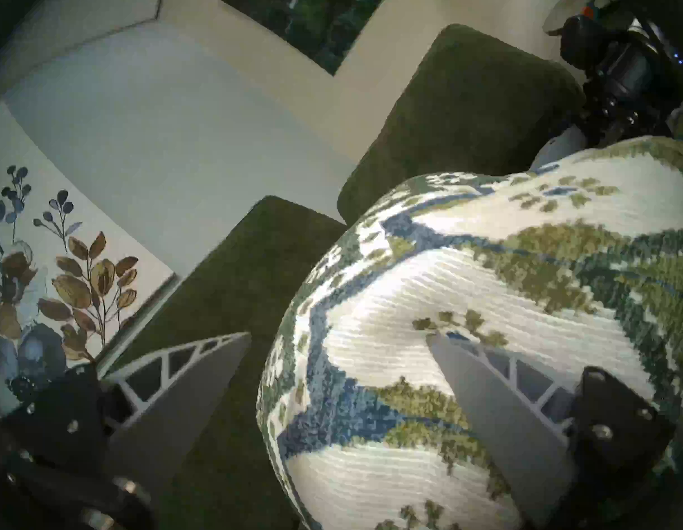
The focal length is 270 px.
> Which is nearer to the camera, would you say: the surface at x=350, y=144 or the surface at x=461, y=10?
Measured from the camera, the closer of the surface at x=350, y=144 and the surface at x=461, y=10 is the surface at x=461, y=10.
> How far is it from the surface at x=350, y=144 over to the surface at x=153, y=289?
From the surface at x=350, y=144 to the surface at x=153, y=289 it is 50.9 inches.
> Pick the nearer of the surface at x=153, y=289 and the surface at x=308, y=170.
Depth-wise, of the surface at x=153, y=289 and the surface at x=308, y=170, the nearer is the surface at x=153, y=289.
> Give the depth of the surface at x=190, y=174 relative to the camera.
Measured from the camera, the surface at x=190, y=174 is 41.5 inches away.
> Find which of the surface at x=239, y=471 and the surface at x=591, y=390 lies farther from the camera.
Of the surface at x=239, y=471 and the surface at x=591, y=390, the one farther from the camera is the surface at x=239, y=471.
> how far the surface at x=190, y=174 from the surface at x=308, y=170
The real-world distance between the surface at x=190, y=174 and the surface at x=308, y=170 is approximately 23.7 inches.
